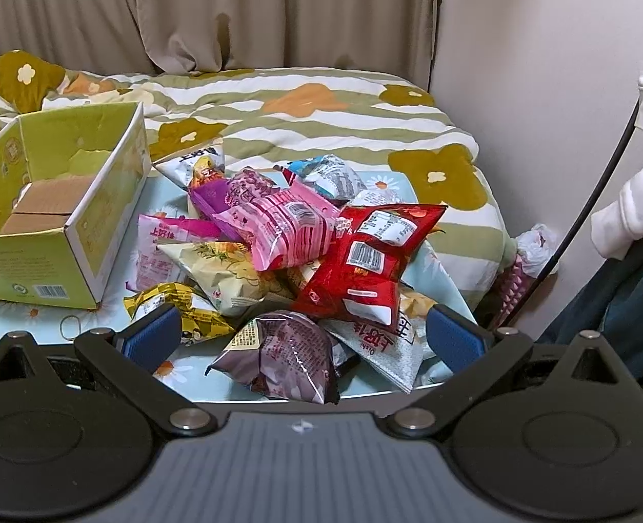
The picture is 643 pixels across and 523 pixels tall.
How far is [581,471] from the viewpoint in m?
0.04

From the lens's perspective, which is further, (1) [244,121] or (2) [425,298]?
(1) [244,121]

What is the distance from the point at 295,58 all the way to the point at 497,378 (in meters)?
1.64

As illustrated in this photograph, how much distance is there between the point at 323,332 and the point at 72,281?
27.1 cm

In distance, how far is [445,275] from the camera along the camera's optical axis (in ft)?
1.29

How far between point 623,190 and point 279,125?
36.49 inches

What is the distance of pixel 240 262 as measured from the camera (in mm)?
367

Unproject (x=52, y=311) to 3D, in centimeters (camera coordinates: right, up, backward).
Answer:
(-32.3, -6.9, -37.8)

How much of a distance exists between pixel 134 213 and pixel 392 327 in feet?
1.36

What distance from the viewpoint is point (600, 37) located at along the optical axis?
21.44 inches

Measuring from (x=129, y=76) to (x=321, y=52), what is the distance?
0.83m

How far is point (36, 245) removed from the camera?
303mm

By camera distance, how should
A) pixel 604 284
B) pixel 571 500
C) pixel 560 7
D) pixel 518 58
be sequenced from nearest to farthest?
pixel 571 500, pixel 604 284, pixel 560 7, pixel 518 58

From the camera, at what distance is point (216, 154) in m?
0.51

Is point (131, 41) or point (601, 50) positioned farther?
point (131, 41)

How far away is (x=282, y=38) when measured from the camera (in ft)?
4.46

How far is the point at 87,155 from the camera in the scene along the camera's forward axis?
1.730 ft

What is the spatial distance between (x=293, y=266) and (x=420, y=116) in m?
0.96

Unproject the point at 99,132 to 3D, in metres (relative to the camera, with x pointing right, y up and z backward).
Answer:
(-0.354, 0.200, -0.510)

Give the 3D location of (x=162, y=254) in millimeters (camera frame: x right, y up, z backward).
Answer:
(-168, 6, -382)

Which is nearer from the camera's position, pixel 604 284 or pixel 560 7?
pixel 604 284

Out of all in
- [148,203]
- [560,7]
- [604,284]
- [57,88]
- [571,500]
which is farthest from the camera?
[57,88]

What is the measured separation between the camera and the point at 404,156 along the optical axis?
0.97m
